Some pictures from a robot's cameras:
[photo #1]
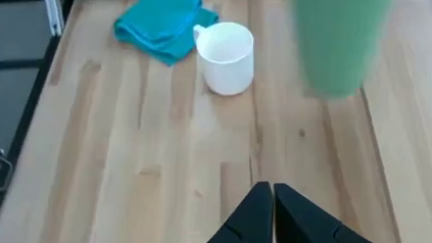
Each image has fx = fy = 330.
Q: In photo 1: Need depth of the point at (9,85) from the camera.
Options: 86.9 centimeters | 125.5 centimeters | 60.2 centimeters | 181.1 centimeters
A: 181.1 centimeters
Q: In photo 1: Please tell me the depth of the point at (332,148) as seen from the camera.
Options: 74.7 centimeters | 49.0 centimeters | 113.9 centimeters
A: 49.0 centimeters
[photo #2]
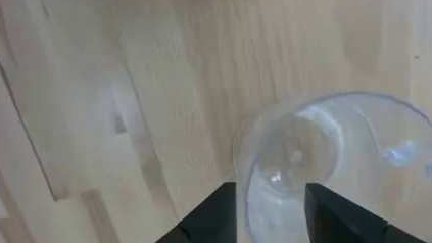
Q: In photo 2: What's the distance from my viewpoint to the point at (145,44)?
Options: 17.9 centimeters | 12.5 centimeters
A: 17.9 centimeters
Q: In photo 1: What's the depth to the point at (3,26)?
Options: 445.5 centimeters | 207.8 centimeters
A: 207.8 centimeters
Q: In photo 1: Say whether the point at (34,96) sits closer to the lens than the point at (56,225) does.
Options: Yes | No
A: No
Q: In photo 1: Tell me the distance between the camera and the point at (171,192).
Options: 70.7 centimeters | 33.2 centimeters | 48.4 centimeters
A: 48.4 centimeters
